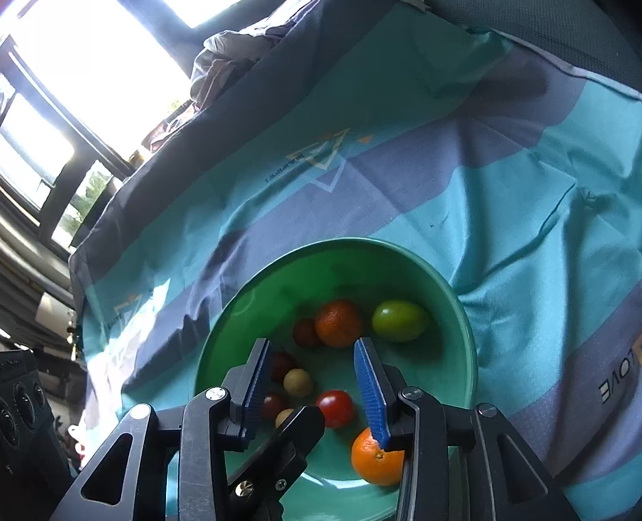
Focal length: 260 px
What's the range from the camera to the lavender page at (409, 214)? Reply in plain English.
I'd need a view that shows the lavender page, and this one doesn't.
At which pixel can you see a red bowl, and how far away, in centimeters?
I don't see any red bowl in this image.
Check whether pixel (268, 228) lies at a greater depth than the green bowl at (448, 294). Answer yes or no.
yes
